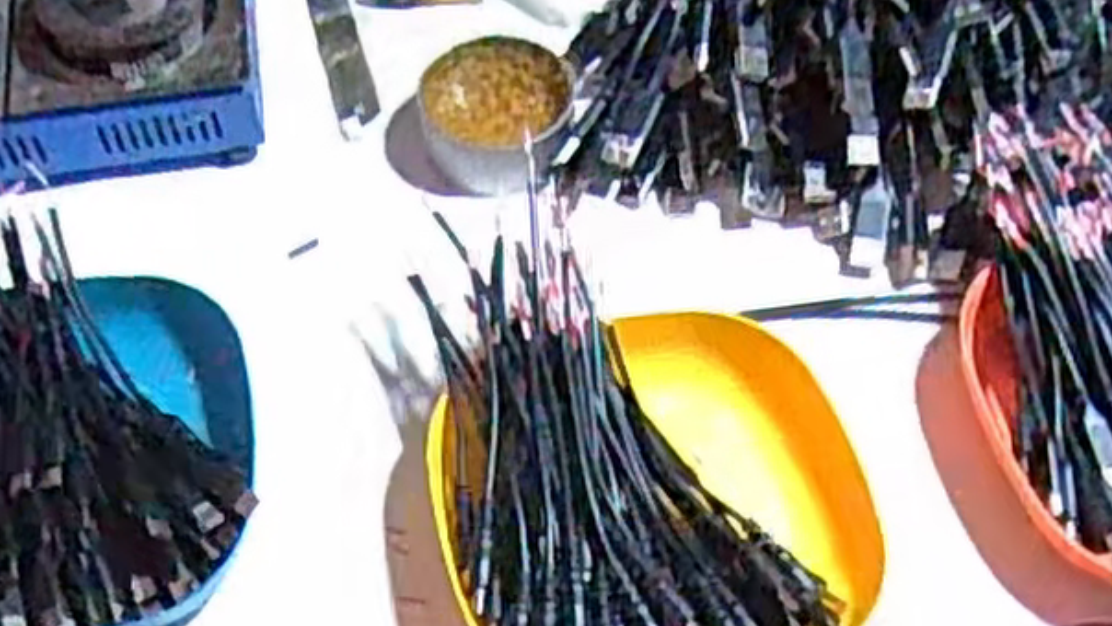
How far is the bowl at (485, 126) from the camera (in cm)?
54.3
